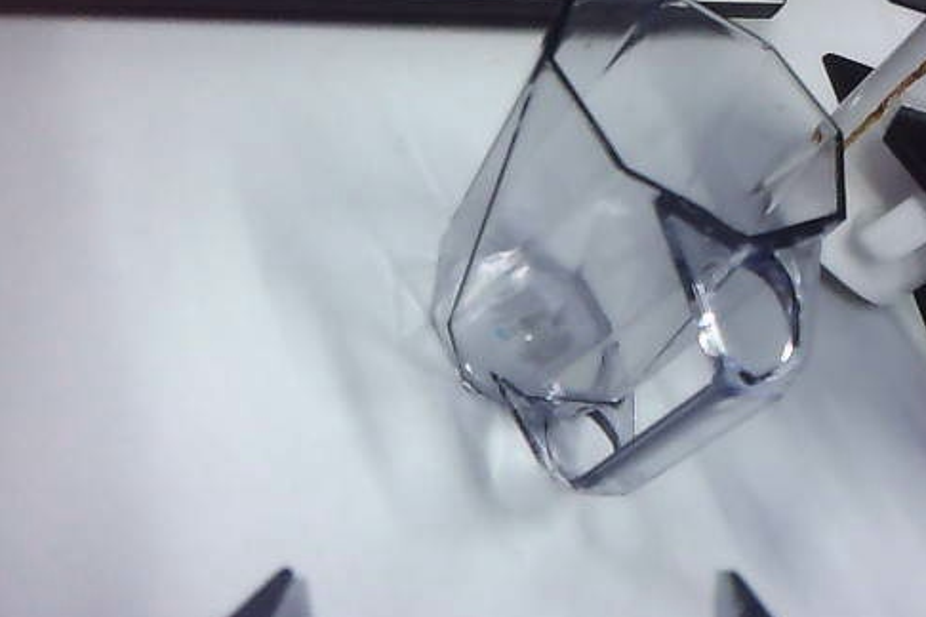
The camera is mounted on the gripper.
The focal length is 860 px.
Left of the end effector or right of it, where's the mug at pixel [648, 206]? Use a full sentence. Compared with the jaws, the mug at pixel [648, 206] is off to the right.
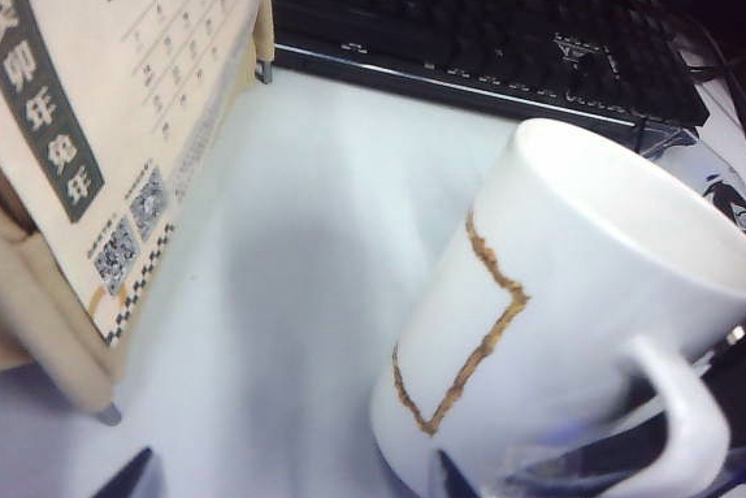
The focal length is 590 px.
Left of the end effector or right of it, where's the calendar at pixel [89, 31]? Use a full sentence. Compared with the jaws, the calendar at pixel [89, 31] is off to the left.
